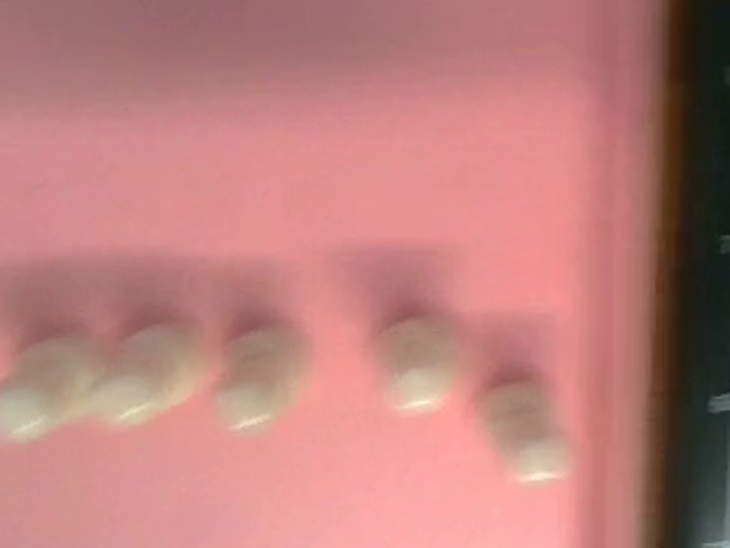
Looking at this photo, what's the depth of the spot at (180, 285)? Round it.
About 7 inches
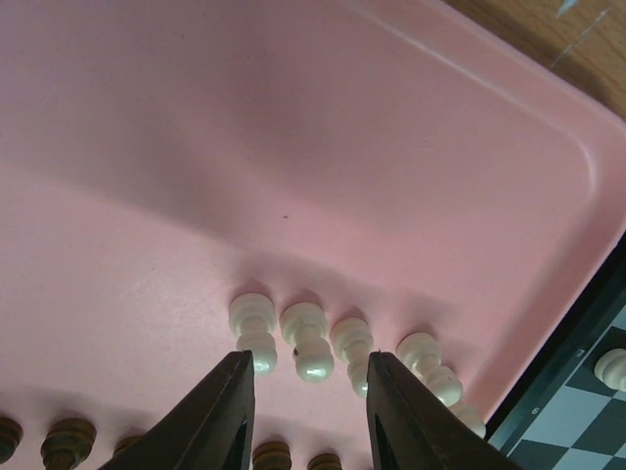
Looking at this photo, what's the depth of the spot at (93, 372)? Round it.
About 5 inches
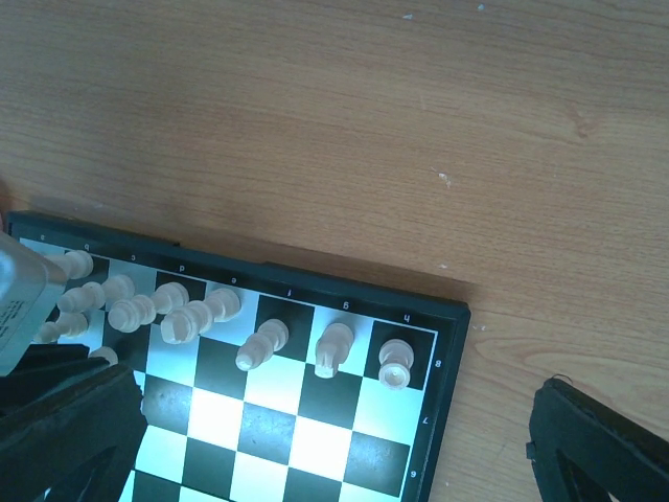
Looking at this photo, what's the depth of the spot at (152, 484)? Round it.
About 10 inches
